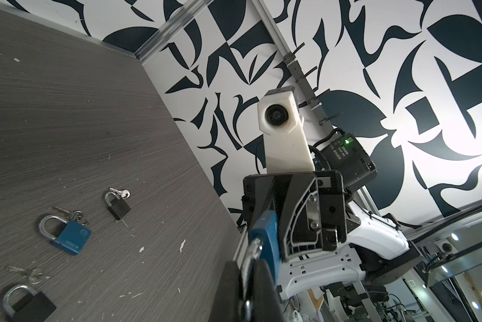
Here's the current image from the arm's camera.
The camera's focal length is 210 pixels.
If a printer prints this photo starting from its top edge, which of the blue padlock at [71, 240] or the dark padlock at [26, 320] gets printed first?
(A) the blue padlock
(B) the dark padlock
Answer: (A)
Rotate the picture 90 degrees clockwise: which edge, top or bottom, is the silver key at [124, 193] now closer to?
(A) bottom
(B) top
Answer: (B)
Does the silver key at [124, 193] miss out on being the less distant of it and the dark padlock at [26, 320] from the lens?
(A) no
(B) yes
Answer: (B)
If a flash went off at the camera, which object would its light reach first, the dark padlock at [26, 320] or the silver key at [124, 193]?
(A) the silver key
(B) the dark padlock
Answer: (B)
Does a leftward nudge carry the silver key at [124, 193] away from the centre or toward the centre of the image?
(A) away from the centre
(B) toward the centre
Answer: (A)
